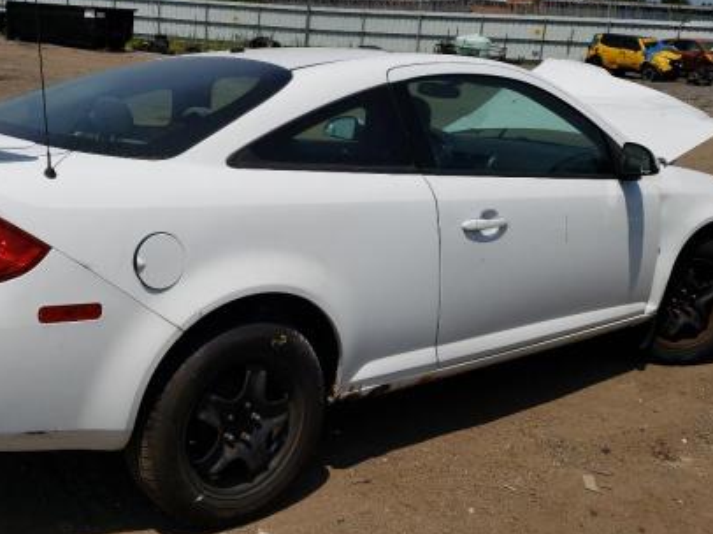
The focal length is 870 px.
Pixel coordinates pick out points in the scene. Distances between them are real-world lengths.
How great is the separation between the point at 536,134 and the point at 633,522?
5.53ft

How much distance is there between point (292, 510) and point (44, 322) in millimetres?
1176

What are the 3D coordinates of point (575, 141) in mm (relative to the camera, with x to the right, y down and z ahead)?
(966, -561, 3938)

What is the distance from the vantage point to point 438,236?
3177mm

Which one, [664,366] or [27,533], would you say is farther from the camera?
[664,366]

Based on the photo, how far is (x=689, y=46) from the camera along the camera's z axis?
33.1 m

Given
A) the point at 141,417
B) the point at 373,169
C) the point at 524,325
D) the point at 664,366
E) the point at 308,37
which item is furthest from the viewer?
the point at 308,37

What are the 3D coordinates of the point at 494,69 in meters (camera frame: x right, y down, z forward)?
(0.57, -0.83, 3.65)

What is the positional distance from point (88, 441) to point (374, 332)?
106cm

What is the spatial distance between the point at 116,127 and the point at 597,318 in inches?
90.8

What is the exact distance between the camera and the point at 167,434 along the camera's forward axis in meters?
2.58

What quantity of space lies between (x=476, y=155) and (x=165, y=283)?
4.99ft

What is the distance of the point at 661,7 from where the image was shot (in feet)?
263

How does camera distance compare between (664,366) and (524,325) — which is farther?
(664,366)

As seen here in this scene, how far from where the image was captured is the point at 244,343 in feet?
8.79

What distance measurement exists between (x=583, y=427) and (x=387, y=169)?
1.58 meters

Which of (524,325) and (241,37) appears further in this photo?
(241,37)

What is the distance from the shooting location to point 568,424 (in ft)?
12.9

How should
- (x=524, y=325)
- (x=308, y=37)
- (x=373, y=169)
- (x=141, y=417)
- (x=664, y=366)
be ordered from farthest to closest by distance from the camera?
1. (x=308, y=37)
2. (x=664, y=366)
3. (x=524, y=325)
4. (x=373, y=169)
5. (x=141, y=417)

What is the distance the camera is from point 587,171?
387cm

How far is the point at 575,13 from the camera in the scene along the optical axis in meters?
76.8

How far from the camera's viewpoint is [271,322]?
282cm

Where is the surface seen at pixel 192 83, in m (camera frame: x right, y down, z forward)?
(-0.61, -0.68, 3.16)
